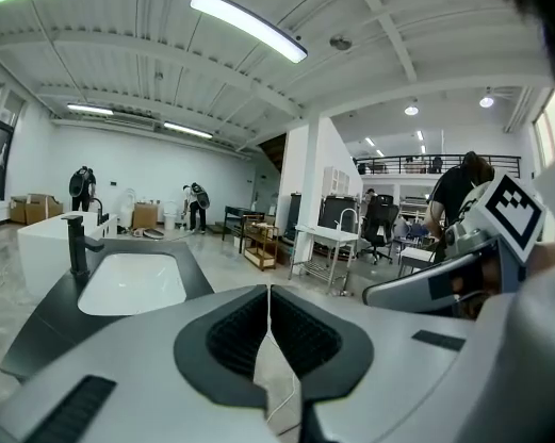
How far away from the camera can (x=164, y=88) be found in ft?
6.606

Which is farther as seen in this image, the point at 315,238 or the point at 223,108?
the point at 223,108

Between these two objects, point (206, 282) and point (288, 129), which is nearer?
point (206, 282)

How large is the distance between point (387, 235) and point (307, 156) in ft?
6.246

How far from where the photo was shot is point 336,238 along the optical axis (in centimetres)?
182.1

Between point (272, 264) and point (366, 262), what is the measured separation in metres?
1.649

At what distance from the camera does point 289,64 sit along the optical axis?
1.583 meters

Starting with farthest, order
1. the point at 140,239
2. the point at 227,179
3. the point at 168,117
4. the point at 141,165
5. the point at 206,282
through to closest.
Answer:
1. the point at 227,179
2. the point at 141,165
3. the point at 168,117
4. the point at 140,239
5. the point at 206,282

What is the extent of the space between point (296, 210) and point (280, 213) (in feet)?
1.337

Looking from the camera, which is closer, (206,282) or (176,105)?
(206,282)

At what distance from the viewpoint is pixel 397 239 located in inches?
107.03

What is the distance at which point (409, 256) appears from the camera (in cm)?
129.0

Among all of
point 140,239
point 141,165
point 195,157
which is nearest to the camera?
point 140,239

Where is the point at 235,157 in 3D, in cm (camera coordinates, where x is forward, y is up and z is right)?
(500.7, 215.1, -138.1)

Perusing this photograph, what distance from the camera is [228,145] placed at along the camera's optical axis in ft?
15.247

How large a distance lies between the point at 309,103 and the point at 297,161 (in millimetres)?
1229

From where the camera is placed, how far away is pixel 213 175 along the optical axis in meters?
4.699

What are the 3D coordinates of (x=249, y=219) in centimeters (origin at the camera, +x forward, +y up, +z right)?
(309.3, 2.7, -53.5)

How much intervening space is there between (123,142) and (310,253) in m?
5.383

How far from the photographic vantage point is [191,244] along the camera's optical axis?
10.117 ft

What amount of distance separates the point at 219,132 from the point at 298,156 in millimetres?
2247

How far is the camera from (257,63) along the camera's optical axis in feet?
5.242

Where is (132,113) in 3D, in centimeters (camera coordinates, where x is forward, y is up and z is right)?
(257.8, 261.4, -357.3)
